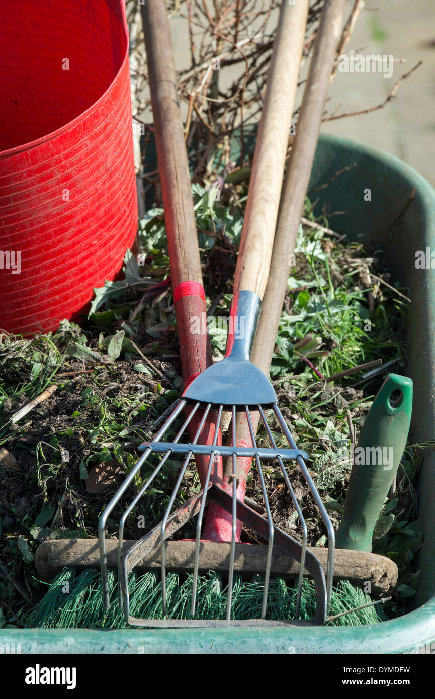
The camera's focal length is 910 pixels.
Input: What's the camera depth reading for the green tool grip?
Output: roughly 65.3 cm
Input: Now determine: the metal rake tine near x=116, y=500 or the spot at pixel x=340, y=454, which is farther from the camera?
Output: the spot at pixel x=340, y=454
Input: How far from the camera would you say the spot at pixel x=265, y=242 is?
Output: roughly 81.8 cm
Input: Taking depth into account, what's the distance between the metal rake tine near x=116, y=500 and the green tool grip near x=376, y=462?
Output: roughly 19.1 cm
